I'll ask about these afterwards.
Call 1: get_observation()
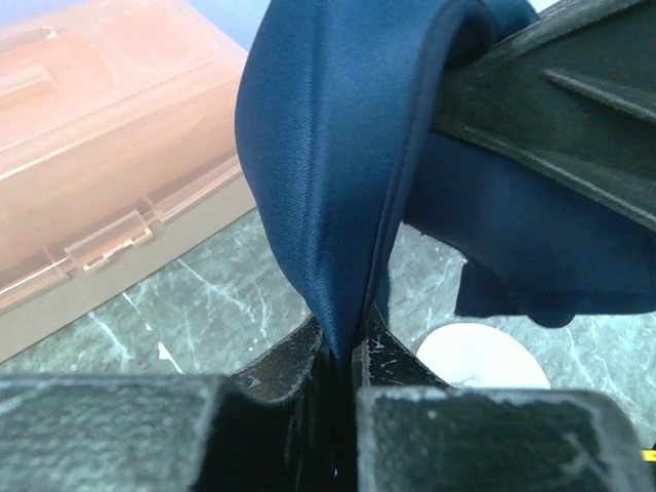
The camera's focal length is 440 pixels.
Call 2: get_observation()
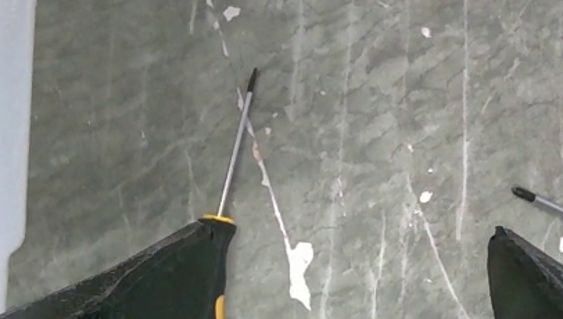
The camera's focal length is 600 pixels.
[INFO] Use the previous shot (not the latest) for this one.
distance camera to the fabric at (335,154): 0.102 m
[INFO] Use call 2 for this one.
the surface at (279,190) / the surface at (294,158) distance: 0.018 m
